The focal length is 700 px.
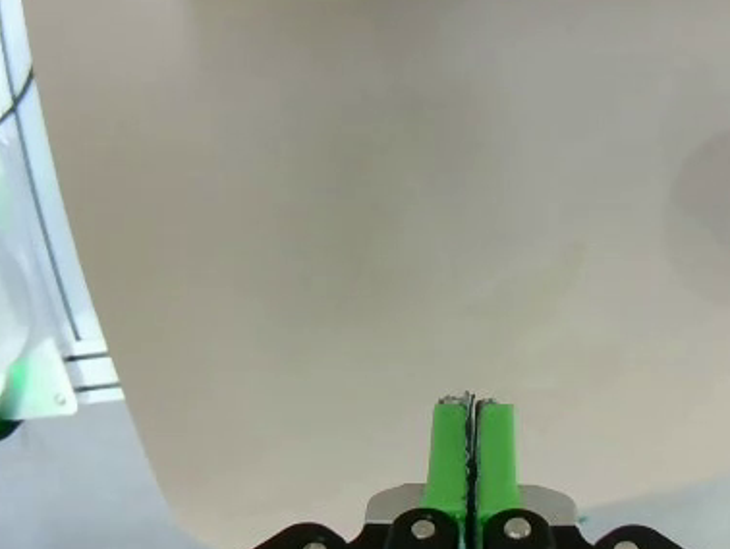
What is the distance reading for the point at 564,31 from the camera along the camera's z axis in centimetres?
33.8

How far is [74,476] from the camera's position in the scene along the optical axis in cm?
139.0

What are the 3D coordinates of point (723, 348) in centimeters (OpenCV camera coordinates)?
(22.9, 5.0, 40.8)

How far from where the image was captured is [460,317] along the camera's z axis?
39.7cm

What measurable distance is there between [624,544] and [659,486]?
0.402 m

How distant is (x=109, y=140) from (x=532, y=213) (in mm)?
235

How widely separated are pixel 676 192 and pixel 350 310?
0.198 meters

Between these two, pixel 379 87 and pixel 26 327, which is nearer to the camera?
pixel 379 87

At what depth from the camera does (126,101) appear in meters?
0.351

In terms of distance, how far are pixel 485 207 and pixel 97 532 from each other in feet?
4.648

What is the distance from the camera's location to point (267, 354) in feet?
1.331

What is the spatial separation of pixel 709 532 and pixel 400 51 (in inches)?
66.39

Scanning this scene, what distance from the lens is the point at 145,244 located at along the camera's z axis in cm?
38.1

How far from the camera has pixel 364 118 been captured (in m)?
0.356

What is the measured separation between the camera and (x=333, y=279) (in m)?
0.388

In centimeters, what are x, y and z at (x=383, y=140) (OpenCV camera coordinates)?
(0.9, -7.0, 36.0)

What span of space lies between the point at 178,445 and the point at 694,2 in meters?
0.404

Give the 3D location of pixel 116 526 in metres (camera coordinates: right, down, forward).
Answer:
(-0.564, 0.562, 1.440)

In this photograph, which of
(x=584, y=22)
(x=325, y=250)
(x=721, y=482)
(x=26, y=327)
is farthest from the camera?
(x=721, y=482)

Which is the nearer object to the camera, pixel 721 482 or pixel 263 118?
pixel 263 118

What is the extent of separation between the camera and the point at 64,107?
13.83 inches

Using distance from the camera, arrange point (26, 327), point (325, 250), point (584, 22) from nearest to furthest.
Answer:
1. point (584, 22)
2. point (325, 250)
3. point (26, 327)

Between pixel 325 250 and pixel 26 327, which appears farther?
pixel 26 327
